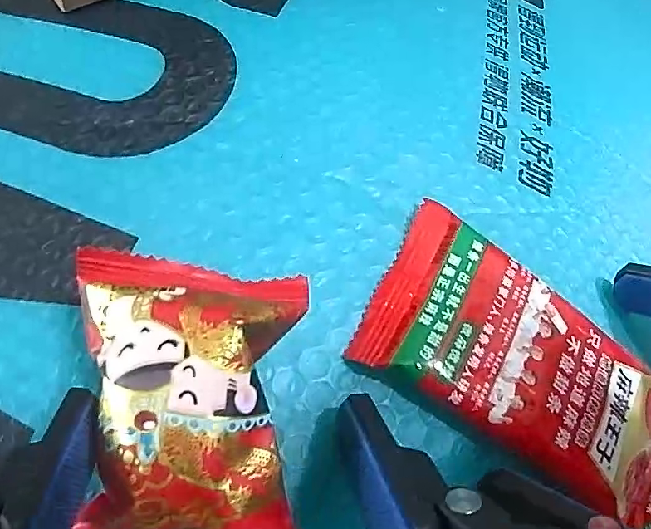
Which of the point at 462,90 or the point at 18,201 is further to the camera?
the point at 462,90

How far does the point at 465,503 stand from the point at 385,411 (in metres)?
0.051

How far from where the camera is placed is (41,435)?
0.105m

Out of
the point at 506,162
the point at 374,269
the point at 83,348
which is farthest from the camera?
the point at 506,162

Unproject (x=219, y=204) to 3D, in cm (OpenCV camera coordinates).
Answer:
(-3.0, -1.7, 14.4)

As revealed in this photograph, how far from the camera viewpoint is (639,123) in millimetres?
220

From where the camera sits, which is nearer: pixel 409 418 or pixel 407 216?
pixel 409 418

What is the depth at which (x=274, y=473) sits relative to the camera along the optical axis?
3.68 inches

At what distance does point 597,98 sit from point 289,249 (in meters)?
0.183

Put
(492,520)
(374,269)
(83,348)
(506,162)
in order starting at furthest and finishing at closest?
(506,162), (374,269), (83,348), (492,520)

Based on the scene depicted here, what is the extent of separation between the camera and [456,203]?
0.539 feet

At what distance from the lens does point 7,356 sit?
0.363 ft

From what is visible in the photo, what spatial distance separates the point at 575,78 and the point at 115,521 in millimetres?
257

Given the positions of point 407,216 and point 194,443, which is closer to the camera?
point 194,443

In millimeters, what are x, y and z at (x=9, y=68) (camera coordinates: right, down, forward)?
(-113, -75, 152)

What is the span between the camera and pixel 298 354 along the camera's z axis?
0.427 feet

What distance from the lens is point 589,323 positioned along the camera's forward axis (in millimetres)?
146

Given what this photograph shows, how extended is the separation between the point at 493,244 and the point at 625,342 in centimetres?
6.6

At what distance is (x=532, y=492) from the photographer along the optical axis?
0.106 metres

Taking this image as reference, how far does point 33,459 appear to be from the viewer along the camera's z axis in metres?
0.074

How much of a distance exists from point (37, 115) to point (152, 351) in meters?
0.105

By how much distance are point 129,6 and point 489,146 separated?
0.498 feet

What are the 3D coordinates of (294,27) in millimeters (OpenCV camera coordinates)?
(-9, -94, 188)
